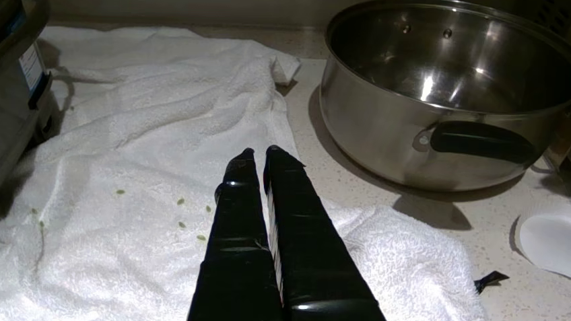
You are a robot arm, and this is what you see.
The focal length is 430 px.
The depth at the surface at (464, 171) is 43.2 cm.
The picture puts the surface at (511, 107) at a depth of 52.4 cm.
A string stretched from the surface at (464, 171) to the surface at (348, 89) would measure 13.4 cm.
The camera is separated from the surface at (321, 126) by 53.8 cm.
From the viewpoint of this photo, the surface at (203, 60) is 58.6 cm away.
